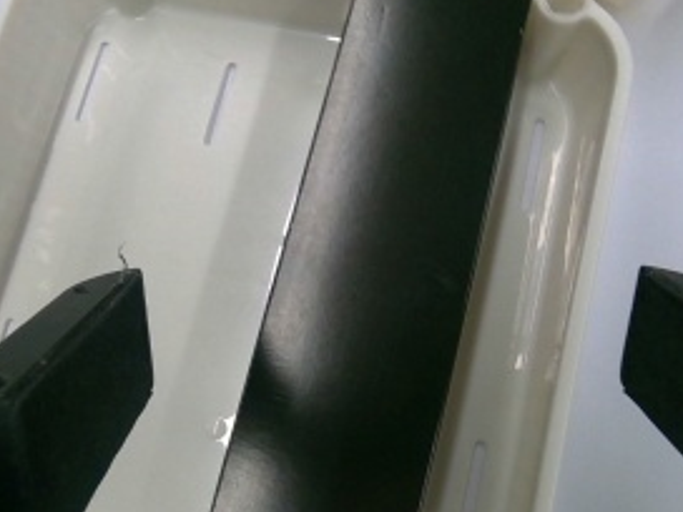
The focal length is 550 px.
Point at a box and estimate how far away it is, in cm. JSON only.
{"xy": [385, 272], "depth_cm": 13.8}
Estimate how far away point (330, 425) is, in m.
0.13
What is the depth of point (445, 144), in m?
0.14
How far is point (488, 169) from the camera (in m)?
0.14
